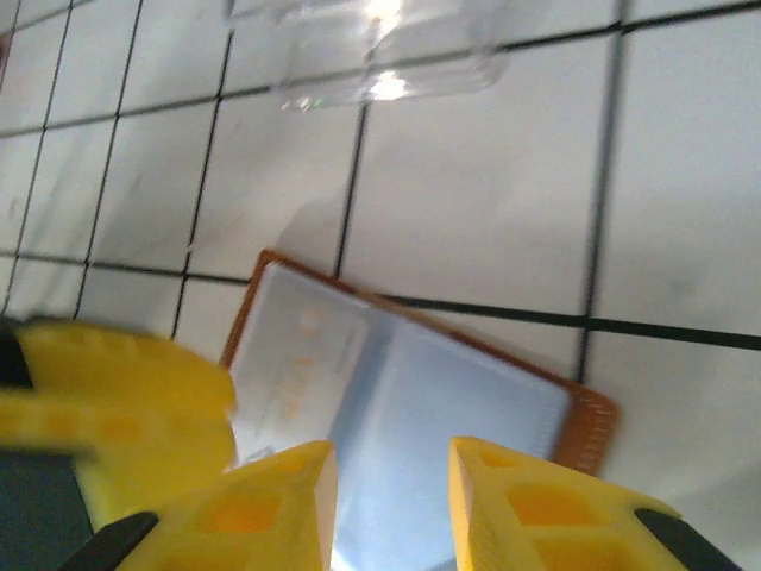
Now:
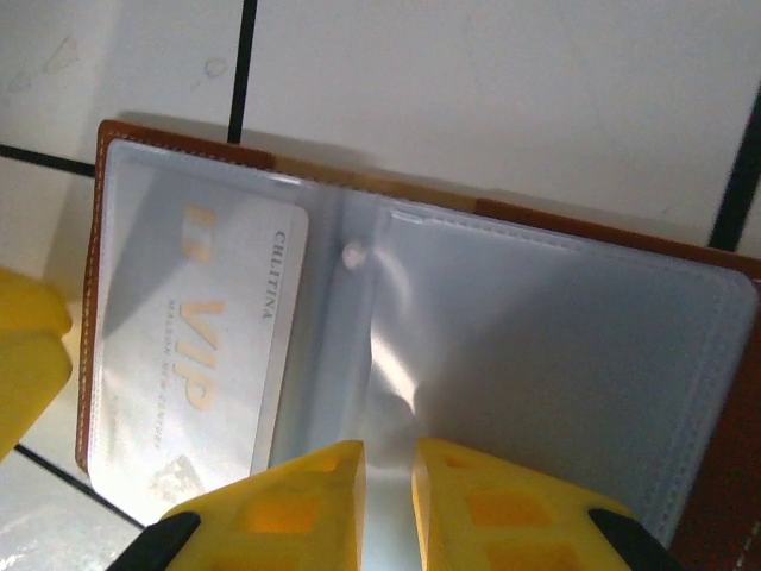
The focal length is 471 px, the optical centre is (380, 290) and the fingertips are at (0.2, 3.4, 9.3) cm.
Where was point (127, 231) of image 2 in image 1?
[269, 313]
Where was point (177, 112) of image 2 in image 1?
[306, 254]
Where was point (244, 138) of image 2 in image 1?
[343, 272]
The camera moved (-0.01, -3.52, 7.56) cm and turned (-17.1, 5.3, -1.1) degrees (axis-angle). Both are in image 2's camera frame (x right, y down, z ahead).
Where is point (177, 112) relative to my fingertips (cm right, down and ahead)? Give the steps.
Match in image 1: (306, 254)
Lens distortion: small
With the camera's turn undone = (306, 254) rotated by (17.1, -5.3, 1.1) degrees = (255, 100)
Shift in x = 255 - 177 = 78 px
Pixels from centre = 255 - 380 = -125 px
Depth = (focal length × move right - pixels from centre × move ahead) / shift = (471 × (-0.01) - (-125) × 7.56) / 78 = (-4.71 - (-945)) / 78 = 940.29 / 78 = 12.1 cm
Right of the camera = (x - centre x) × depth / focal length = (177 - 380) × 12.1 / 471 = -5.2 cm
Down from the camera = (y - centre y) × depth / focal length = (112 - 290) × 12.1 / 471 = -4.6 cm
Offset = (right, down, depth) - fingertips = (-5.2, -4.6, 12.1) - (0.2, 3.4, 9.3) = (-5.4, -8.0, 2.8) cm
Is that point where the fingertips would close? no
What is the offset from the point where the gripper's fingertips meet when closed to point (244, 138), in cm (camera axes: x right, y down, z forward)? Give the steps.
Match in image 1: (343, 272)
Lens distortion: small
With the camera's turn undone = (343, 272) rotated by (17.1, -5.3, 1.1) degrees = (297, 123)
Shift in x = 297 - 244 = 53 px
Pixels from centre = 297 - 380 = -83 px
Depth = (focal length × move right - pixels from centre × move ahead) / shift = (471 × (-0.01) - (-83) × 7.56) / 53 = (-4.71 - (-627.48)) / 53 = 622.77 / 53 = 11.8 cm
Right of the camera = (x - centre x) × depth / focal length = (244 - 380) × 11.8 / 471 = -3.4 cm
Down from the camera = (y - centre y) × depth / focal length = (138 - 290) × 11.8 / 471 = -3.8 cm
Offset = (right, down, depth) - fingertips = (-3.4, -3.8, 11.8) - (0.2, 3.4, 9.3) = (-3.6, -7.2, 2.5) cm
Is that point where the fingertips would close? no
